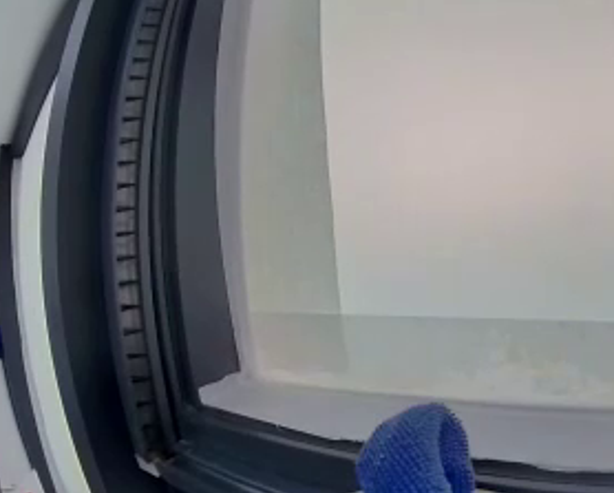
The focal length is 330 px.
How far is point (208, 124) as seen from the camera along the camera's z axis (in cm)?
25.0

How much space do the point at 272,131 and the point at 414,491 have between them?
232 mm

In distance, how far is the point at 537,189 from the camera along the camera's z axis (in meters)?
0.127

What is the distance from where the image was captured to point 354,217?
192 millimetres

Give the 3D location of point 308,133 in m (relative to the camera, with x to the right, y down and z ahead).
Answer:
(-0.001, -0.071, 0.220)

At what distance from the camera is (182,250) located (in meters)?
0.225

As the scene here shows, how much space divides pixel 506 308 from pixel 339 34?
0.198m

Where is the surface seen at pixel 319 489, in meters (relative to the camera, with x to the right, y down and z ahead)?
(-0.002, 0.102, 0.121)

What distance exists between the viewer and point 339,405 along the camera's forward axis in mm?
165

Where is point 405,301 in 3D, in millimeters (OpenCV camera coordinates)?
(50, 28, 167)

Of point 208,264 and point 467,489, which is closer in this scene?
point 467,489

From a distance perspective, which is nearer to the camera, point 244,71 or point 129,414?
point 129,414

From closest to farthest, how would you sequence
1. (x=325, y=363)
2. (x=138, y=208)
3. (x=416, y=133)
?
(x=416, y=133)
(x=325, y=363)
(x=138, y=208)

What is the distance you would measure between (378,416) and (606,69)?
197 millimetres

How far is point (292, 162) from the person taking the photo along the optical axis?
227 millimetres

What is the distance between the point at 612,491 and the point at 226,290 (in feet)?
0.794

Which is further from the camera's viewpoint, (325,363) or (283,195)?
(283,195)

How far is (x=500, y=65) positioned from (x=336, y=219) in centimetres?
12.0

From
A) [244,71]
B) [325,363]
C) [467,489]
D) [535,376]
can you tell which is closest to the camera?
[467,489]

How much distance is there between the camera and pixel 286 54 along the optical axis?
243mm

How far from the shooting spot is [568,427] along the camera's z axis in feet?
0.292

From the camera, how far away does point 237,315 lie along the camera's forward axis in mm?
244

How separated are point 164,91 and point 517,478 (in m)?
0.290
